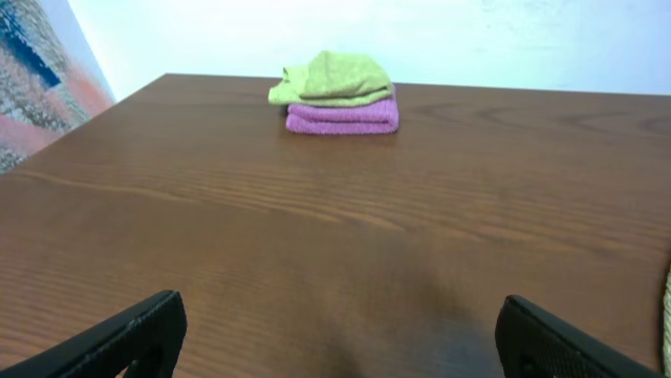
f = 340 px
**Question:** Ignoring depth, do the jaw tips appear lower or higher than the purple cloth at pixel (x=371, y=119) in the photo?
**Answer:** lower

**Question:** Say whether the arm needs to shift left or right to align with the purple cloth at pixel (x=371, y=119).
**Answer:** right

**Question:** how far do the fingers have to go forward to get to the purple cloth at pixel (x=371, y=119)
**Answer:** 14.4in

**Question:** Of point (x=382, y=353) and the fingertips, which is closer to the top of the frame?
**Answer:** the fingertips

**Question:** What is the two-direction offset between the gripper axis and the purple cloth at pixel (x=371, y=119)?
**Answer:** 1.7in right, 1.6in down

